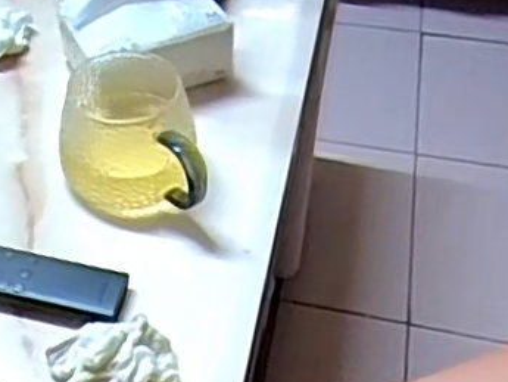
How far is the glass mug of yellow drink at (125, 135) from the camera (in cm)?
61.6
